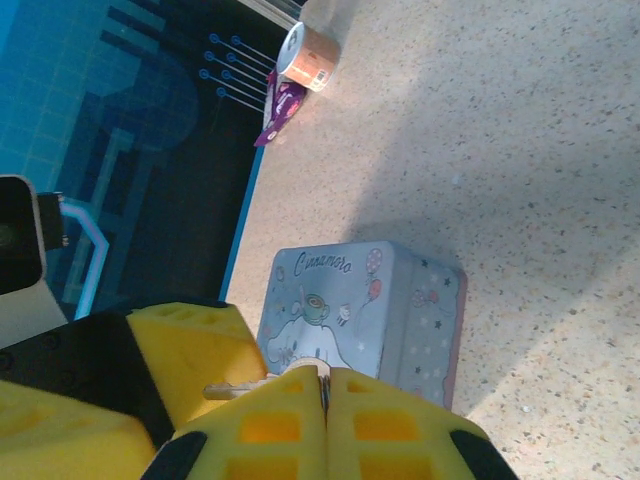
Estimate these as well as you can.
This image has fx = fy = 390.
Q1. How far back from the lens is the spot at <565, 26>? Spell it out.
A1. twenty-seven centimetres

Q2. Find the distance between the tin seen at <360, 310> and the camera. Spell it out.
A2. twenty-six centimetres

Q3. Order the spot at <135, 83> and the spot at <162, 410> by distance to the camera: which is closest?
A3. the spot at <162, 410>

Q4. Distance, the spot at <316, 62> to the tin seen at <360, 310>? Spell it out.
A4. forty-two centimetres

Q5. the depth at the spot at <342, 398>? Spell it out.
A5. seven centimetres

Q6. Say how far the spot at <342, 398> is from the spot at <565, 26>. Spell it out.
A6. thirty-two centimetres

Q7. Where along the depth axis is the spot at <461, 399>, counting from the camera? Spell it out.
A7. twenty-six centimetres

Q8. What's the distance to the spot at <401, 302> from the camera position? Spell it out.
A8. twenty-four centimetres

